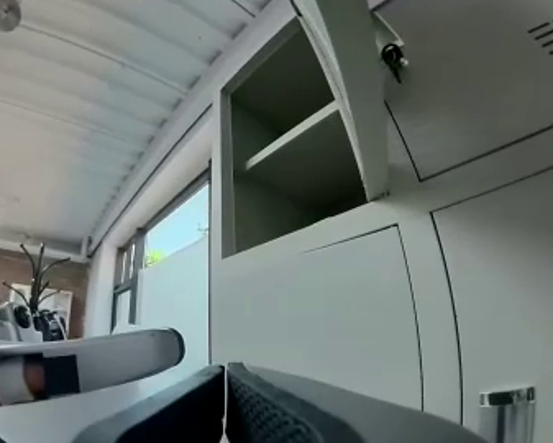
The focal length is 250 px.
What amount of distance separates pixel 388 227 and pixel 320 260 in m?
0.076

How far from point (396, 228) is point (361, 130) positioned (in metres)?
0.106

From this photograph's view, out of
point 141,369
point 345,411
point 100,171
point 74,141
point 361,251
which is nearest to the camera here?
point 345,411

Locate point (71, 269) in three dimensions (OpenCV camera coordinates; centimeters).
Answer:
(-354.7, 81.5, 335.1)

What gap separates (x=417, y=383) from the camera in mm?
172

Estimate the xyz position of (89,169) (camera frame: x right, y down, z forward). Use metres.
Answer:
(-1.961, -0.597, 2.159)

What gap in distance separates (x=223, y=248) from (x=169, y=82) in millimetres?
1699

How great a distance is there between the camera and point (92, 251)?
3.526m

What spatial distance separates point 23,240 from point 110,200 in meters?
2.078

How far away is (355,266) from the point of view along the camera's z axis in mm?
239

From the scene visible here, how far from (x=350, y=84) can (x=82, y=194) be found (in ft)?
11.246

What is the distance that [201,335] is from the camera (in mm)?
1585

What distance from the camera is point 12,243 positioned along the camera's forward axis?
2.619m

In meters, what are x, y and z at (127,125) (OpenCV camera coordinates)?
(-1.229, -0.848, 1.799)

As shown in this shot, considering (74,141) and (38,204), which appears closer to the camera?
(74,141)

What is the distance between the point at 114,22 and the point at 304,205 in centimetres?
156.6

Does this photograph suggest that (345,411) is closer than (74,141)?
Yes

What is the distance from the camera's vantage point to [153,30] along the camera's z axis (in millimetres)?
1190

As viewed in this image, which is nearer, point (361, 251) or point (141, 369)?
point (141, 369)

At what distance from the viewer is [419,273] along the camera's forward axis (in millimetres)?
200

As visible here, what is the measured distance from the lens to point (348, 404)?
7.1 cm

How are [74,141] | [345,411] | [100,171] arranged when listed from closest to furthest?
[345,411] < [74,141] < [100,171]

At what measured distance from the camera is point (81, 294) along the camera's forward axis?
332.7 cm
